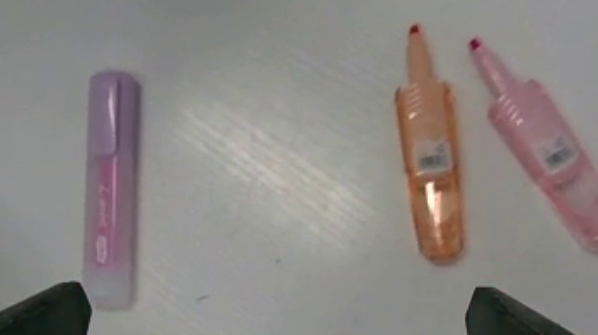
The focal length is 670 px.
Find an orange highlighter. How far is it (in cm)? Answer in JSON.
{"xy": [426, 123], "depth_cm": 31.0}
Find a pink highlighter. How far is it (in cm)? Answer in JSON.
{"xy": [525, 114], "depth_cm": 30.6}
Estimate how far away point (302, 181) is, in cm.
32.7
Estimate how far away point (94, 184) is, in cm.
33.1
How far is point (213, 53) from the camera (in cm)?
34.2
